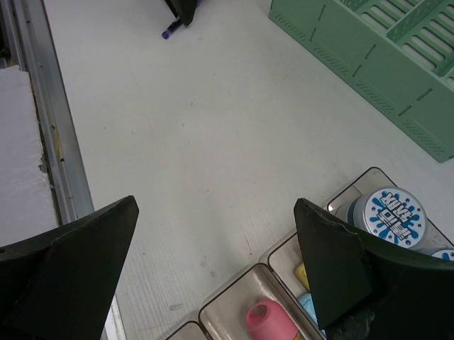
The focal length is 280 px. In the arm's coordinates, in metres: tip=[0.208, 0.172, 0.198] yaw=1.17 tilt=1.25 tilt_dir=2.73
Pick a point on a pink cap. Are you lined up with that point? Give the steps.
Pink cap: at (268, 322)
Spot straight below the gripper: (213, 243)
Gap right in the picture ≈ 0.053 m
Gap up in the picture ≈ -0.076 m
Picture right, in the arm's axes = (cos(yaw), sin(yaw)) = (cos(1.17), sin(1.17)) = (0.390, 0.921)
Picture up, in the arm's axes = (-sin(yaw), cos(yaw)) = (-0.921, 0.390)
Move = gap right × picture right + gap up × picture up = 0.053 × (0.390, 0.921) + (-0.076) × (-0.921, 0.390) = (0.091, 0.019) m
New position = tip + move = (0.208, 0.172) + (0.091, 0.019) = (0.299, 0.191) m
Length of the move = √(0.091² + 0.019²) = 0.093 m
Lined up (within 0.02 m)? 0.093 ≥ 0.02, so no
